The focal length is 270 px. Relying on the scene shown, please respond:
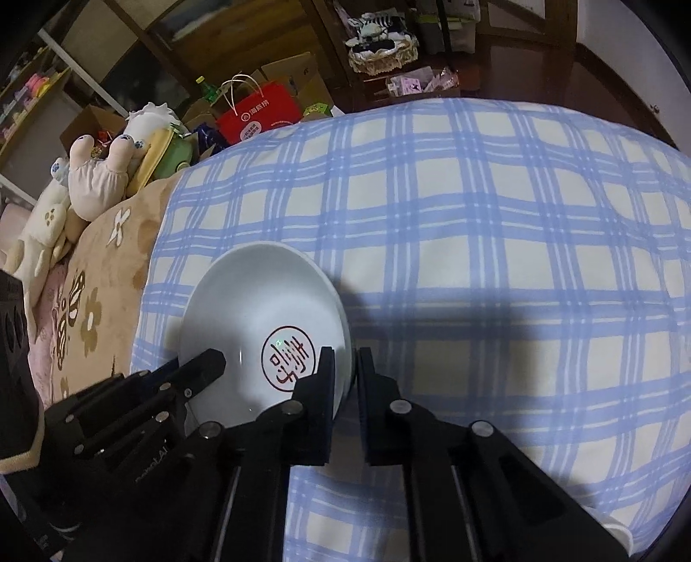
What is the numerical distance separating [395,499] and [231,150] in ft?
1.110

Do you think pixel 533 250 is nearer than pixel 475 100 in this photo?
Yes

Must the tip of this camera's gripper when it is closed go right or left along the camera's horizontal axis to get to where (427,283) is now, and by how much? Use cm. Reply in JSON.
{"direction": "right", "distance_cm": 4.3}

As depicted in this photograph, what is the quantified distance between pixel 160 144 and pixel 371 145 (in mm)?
628

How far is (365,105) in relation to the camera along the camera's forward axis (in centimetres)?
83.4

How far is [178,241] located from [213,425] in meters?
0.221

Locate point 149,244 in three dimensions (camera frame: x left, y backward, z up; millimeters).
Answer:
(237, -258, 51)

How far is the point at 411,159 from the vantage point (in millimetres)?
162

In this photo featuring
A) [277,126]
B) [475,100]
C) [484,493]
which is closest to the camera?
[484,493]

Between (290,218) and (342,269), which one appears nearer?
(342,269)

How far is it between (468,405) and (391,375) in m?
0.044

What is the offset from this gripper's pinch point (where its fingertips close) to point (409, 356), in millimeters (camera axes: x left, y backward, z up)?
(-33, -3, 1)

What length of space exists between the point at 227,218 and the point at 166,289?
0.288 feet

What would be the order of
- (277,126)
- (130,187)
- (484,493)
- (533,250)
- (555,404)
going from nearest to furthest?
(484,493) < (555,404) < (533,250) < (130,187) < (277,126)

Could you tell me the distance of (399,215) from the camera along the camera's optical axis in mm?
157

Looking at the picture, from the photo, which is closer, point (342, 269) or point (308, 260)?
point (308, 260)

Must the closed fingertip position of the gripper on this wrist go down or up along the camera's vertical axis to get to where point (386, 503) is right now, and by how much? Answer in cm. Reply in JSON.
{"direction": "down", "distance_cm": 8.1}

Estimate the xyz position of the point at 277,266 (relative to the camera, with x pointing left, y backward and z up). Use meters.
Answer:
(0.036, -0.141, 0.011)

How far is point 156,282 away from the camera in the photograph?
0.218 m

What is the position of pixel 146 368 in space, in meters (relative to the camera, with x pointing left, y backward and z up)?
(0.186, -0.191, -0.076)

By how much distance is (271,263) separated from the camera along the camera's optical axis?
14.1 cm

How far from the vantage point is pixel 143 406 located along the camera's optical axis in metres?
0.088

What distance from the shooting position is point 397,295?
14.5cm

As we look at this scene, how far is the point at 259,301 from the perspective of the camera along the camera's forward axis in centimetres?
15.9

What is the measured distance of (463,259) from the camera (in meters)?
0.133

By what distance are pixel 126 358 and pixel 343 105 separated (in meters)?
1.062

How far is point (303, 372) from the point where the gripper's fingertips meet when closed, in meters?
0.036
